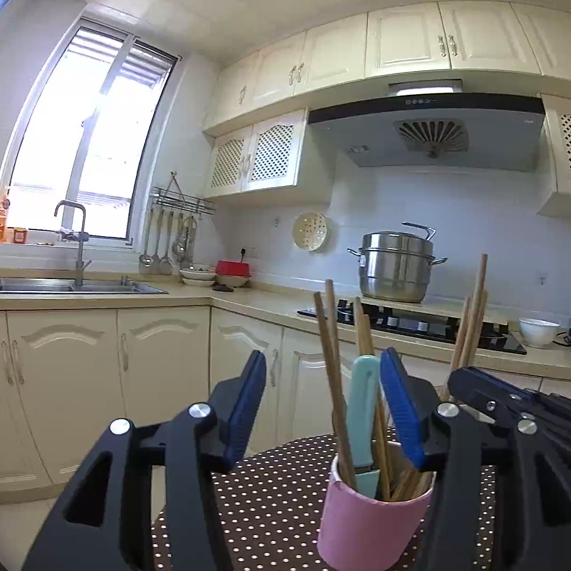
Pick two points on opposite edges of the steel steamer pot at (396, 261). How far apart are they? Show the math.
Physical span ≈ 28.2 cm
Edges: (359, 279), (432, 254)
Apparent span = √((432 - 359)² + (279 - 254)²) = 77 px
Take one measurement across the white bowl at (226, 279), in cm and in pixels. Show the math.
Physical span ≈ 18.9 cm
Edges: (215, 279), (246, 283)
Apparent span = √((246 - 215)² + (283 - 279)²) = 31 px
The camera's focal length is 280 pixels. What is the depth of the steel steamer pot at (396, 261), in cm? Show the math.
Depth = focal length · physical span / apparent span = 280 · 28.2 / 77 = 102.5 cm
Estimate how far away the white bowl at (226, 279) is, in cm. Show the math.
Depth = focal length · physical span / apparent span = 280 · 18.9 / 31 = 170.7 cm
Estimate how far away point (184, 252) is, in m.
1.542
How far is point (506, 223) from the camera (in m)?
1.019
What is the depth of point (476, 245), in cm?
109.7
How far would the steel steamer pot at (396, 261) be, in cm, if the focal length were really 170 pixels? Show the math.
Depth = focal length · physical span / apparent span = 170 · 28.2 / 77 = 62.3 cm
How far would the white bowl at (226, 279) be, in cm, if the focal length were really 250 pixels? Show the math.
Depth = focal length · physical span / apparent span = 250 · 18.9 / 31 = 152.4 cm
